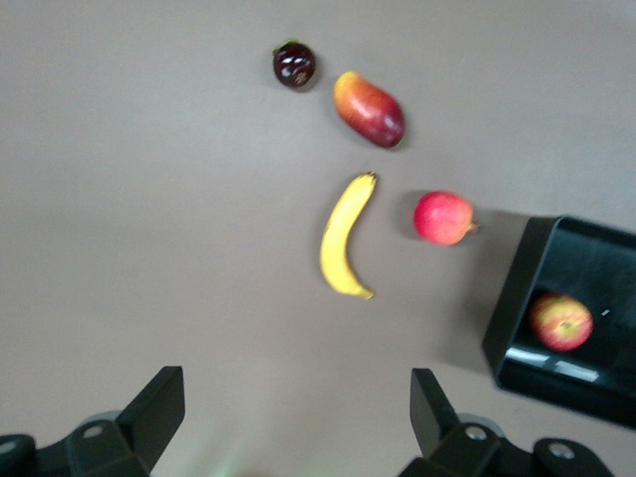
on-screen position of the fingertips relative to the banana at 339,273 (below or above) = below
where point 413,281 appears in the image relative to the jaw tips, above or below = above
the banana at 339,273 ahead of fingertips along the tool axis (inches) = 16.3
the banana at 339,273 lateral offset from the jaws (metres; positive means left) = -0.037
